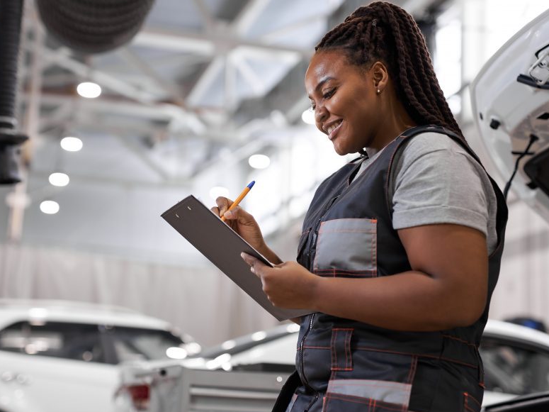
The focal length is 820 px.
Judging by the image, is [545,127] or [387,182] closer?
[387,182]

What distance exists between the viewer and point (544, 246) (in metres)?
7.77

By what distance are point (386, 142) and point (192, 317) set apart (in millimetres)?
11623

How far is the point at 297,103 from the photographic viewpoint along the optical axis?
13093 millimetres

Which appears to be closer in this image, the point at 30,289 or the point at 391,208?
the point at 391,208

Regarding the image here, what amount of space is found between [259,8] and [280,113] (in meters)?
1.87

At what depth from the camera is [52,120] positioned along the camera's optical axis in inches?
621

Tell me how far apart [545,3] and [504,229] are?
6.49 metres

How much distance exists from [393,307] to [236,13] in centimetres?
1324

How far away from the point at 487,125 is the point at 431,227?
3.48 ft

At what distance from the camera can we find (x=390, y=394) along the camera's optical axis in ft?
4.44

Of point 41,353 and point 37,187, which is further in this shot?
point 37,187

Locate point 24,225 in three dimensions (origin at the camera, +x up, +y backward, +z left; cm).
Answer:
(-48, -1972, 605)

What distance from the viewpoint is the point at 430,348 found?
139cm

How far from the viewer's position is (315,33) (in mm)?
14563

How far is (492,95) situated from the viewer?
2.20 m

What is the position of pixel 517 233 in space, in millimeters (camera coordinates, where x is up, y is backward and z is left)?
(-276, -8188, -2426)

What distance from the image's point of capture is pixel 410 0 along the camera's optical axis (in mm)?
9757

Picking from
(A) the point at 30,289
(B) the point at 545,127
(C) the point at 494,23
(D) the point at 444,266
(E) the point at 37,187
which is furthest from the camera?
(E) the point at 37,187

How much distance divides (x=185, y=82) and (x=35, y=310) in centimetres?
1131

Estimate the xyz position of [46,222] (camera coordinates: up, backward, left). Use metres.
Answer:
(-0.40, -19.81, 5.54)

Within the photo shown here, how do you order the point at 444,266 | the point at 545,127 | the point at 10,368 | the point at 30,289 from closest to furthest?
1. the point at 444,266
2. the point at 545,127
3. the point at 10,368
4. the point at 30,289

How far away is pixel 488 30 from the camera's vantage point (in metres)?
8.61
